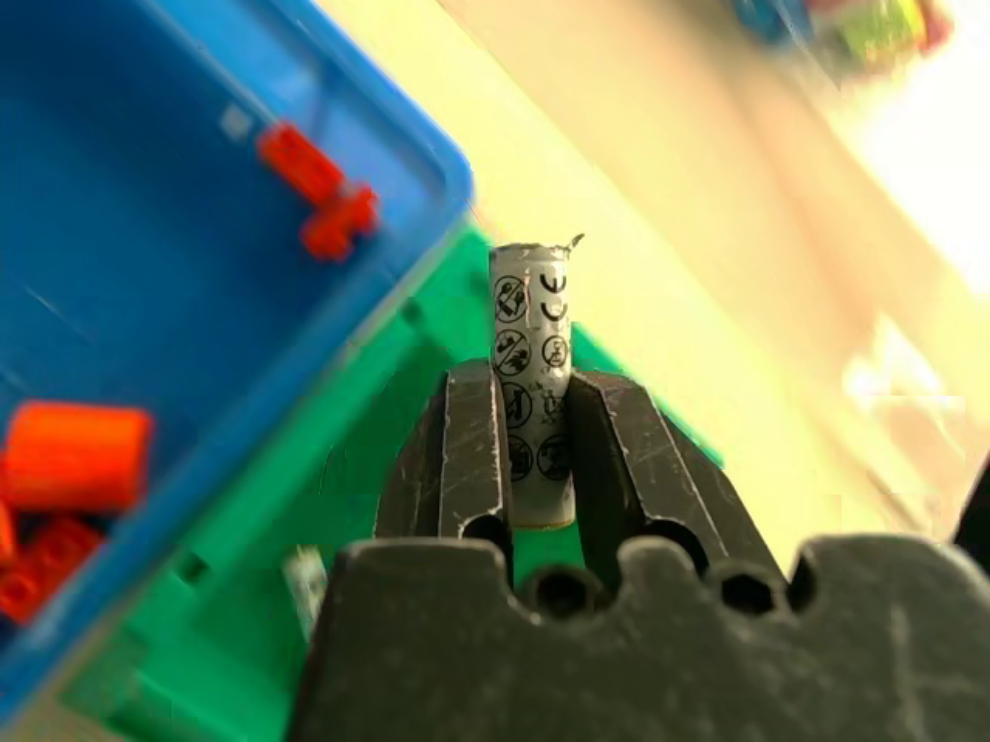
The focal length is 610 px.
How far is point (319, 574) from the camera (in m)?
0.200
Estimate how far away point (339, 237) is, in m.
0.216
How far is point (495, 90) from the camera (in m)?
0.279
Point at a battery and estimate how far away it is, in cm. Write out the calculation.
Pixel: (526, 331)
Opposite edges: (535, 243), (535, 527)
Apparent span = 527 − 243 = 284 px
Actual span ≈ 4.8 cm
Depth = focal length × actual span ÷ apparent span = 610 × 4.8 ÷ 284 = 10.3 cm
